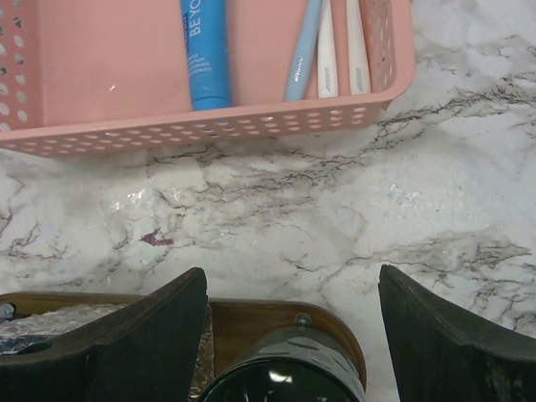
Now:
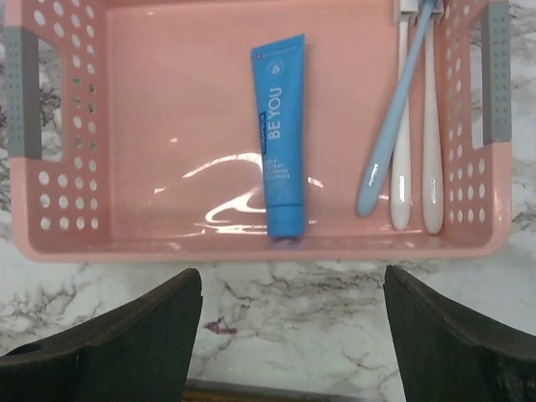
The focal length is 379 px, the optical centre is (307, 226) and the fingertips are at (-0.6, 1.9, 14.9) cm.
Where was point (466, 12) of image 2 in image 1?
out of view
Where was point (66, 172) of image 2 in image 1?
out of view
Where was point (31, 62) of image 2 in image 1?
out of view
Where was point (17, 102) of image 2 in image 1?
out of view
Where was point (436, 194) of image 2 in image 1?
[363, 81]
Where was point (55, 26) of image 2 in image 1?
out of view
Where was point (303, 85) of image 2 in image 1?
out of view
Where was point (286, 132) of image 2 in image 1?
[206, 28]
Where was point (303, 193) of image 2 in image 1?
[229, 88]
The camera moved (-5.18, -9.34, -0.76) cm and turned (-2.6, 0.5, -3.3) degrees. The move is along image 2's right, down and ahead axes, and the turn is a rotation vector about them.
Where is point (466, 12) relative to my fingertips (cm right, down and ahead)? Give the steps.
Same point in image 1: out of view, so can't triangulate
Depth ≈ 24.1 cm
Right of the camera ≈ 10.3 cm
Down from the camera ≈ -13.8 cm
Offset = (right, down, depth) − fingertips = (10.3, -13.8, 24.1) − (-0.6, 1.9, 14.9) = (10.9, -15.7, 9.2) cm
Would the fingertips close on that exact spot? no
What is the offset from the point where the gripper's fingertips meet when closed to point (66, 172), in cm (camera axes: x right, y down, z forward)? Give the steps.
Same point in image 1: out of view, so can't triangulate
Depth ≈ 26.1 cm
Right of the camera ≈ -16.8 cm
Down from the camera ≈ -3.8 cm
Offset = (right, down, depth) − fingertips = (-16.8, -3.8, 26.1) − (-0.6, 1.9, 14.9) = (-16.2, -5.7, 11.2) cm
Would the fingertips close on that exact spot? no
